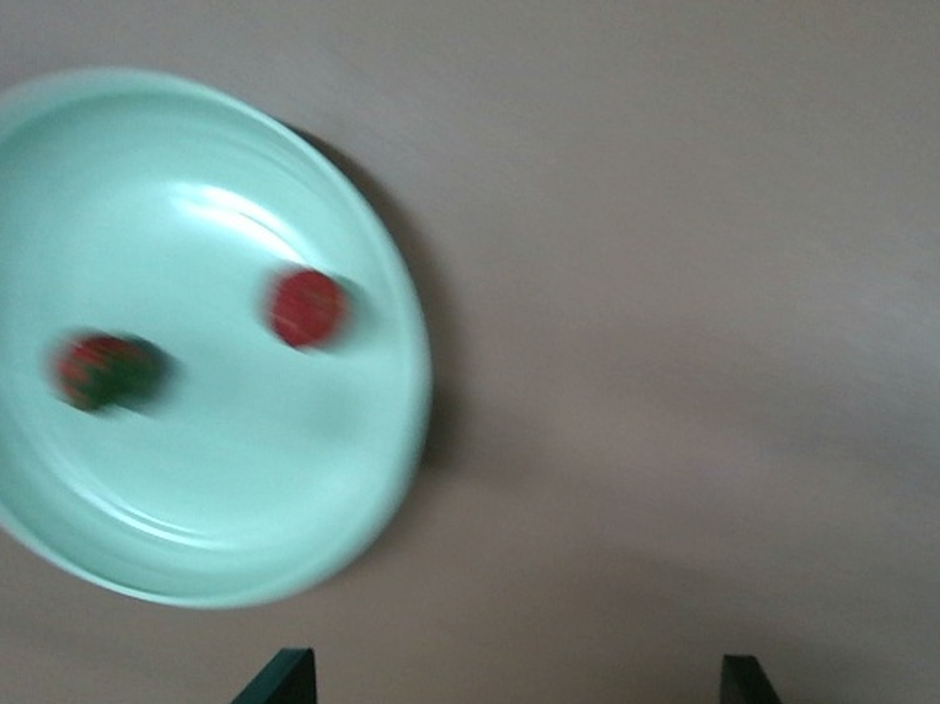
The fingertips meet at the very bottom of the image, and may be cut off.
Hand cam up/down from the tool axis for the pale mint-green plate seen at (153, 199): up
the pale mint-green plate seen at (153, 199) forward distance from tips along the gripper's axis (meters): 0.112
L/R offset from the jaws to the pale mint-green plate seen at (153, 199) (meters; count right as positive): -0.148
